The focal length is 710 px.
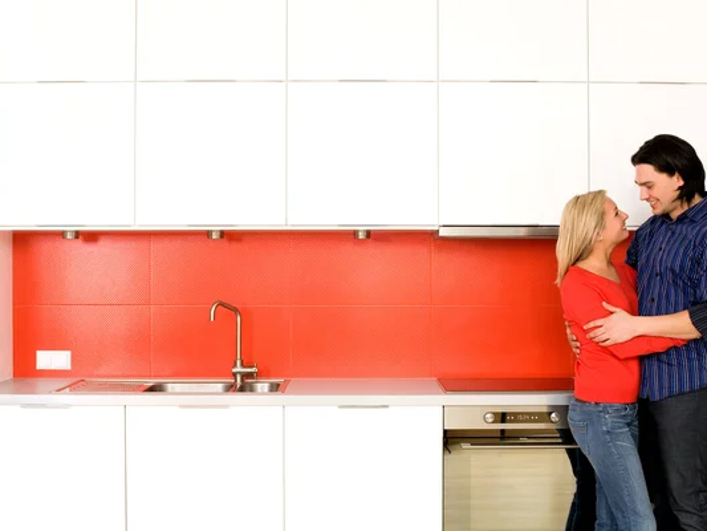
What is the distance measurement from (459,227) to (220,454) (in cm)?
126

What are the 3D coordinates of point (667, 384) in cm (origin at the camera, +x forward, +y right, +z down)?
(230, 103, 39)

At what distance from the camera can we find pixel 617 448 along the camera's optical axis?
2.29 meters

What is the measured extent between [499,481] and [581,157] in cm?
130

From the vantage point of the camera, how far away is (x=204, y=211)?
283cm

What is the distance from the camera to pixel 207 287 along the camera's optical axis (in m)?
3.17

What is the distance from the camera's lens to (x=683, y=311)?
2.29m

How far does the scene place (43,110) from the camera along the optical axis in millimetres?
2848

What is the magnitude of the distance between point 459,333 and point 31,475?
1812mm

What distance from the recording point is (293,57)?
282 centimetres

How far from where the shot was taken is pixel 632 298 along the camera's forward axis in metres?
2.48

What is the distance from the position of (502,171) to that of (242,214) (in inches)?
41.2

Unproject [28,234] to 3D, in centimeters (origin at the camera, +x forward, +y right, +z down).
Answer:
(318, -145, -14)

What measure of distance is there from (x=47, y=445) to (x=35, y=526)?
1.00ft

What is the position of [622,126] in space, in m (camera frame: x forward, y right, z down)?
(2.82, 1.07, -0.55)

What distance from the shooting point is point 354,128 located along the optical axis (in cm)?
281

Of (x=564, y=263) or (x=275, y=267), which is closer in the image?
(x=564, y=263)

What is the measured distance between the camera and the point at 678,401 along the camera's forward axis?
7.52ft

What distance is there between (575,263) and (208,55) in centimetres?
162

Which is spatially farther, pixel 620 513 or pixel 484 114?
pixel 484 114
